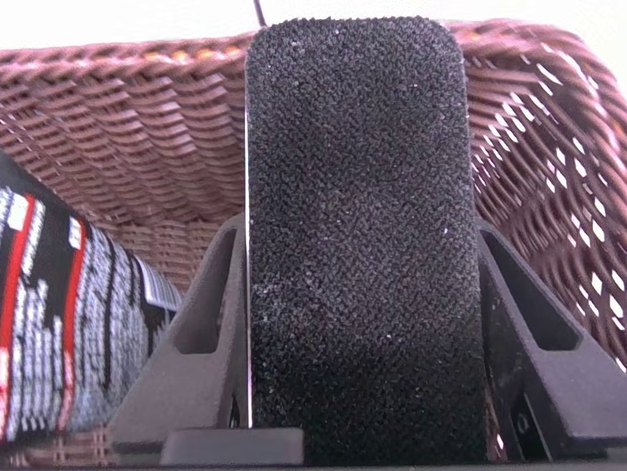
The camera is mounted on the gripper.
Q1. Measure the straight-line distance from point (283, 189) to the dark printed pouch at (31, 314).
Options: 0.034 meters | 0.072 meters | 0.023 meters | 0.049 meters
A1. 0.072 meters

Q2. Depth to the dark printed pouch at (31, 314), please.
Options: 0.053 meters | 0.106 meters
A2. 0.106 meters

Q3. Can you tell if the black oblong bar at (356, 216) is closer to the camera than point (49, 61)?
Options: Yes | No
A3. Yes

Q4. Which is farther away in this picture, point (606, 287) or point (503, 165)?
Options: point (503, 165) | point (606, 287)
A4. point (503, 165)

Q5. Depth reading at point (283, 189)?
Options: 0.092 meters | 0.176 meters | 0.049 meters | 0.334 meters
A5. 0.092 meters

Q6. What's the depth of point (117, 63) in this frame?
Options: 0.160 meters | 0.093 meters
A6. 0.160 meters

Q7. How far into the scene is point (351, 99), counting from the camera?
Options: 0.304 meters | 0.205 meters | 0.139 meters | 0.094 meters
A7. 0.094 meters

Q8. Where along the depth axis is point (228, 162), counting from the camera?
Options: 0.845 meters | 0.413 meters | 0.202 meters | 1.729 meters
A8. 0.202 meters

